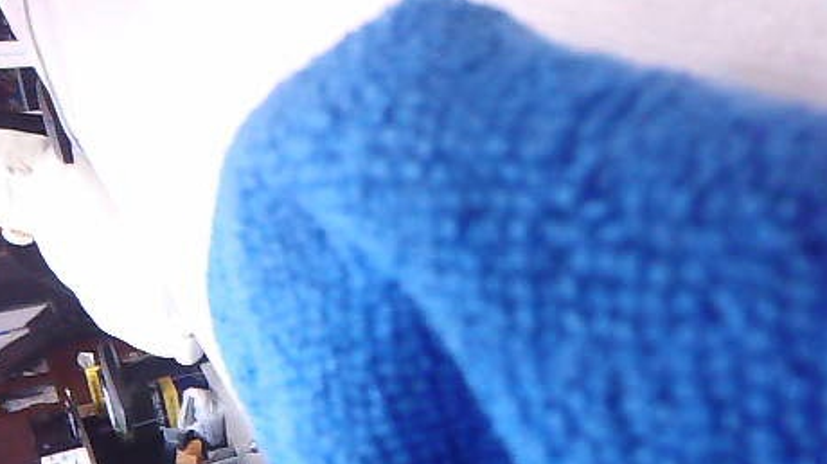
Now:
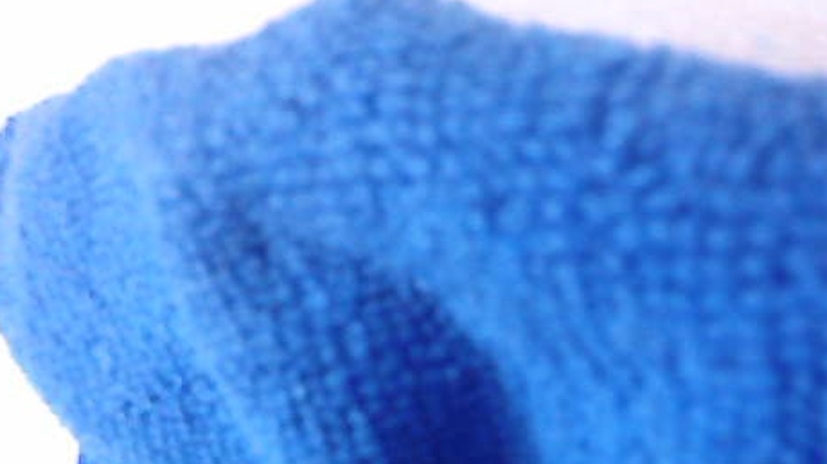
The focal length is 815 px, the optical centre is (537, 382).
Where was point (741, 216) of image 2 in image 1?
moved
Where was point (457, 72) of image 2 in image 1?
moved
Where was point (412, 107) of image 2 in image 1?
moved
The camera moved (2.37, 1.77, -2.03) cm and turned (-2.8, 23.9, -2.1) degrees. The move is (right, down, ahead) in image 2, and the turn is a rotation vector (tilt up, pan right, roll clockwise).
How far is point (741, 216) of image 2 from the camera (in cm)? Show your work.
In image 1: it moved, so can't triangulate
Depth ≈ 6.1 cm
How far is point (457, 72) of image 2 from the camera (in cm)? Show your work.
In image 1: it moved, so can't triangulate
Depth ≈ 6.7 cm
